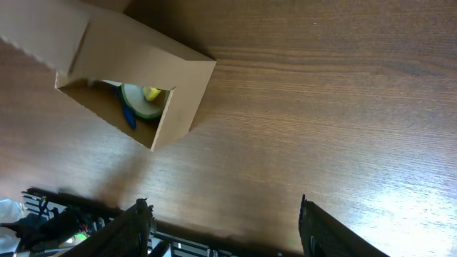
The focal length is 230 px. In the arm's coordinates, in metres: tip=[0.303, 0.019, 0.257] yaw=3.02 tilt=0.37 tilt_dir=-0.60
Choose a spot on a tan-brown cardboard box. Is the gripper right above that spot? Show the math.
Tan-brown cardboard box: at (83, 38)
Where the gripper would land: (287, 108)
Gap right in the picture ≈ -0.115 m
Gap up in the picture ≈ 0.076 m
Picture right, in the arm's axes = (cos(yaw), sin(yaw)) = (cos(3.02), sin(3.02)) = (-0.993, 0.121)
Picture up, in the arm's axes = (-sin(yaw), cos(yaw)) = (-0.121, -0.993)
Move = gap right × picture right + gap up × picture up = -0.115 × (-0.993, 0.121) + 0.076 × (-0.121, -0.993) = (0.105, -0.089) m
Target = tip + move = (0.303, 0.019) + (0.105, -0.089) = (0.408, -0.070) m
Distance to move = √(0.105² + (-0.089)²) = 0.138 m
Lined up (within 0.02 m)? 0.138 ≥ 0.02, so no
